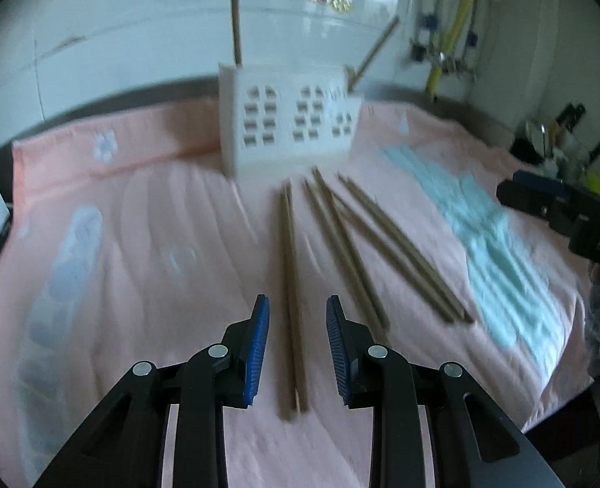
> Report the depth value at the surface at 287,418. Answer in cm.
13.4 cm
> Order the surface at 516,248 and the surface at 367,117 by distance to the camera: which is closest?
the surface at 516,248
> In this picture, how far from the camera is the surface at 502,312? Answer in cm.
20.3 cm
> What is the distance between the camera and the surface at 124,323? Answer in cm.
15.8 cm
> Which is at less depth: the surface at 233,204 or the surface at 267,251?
the surface at 267,251
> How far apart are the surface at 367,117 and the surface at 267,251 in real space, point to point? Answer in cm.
35.6 cm
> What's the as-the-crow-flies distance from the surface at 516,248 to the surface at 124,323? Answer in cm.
48.5 cm
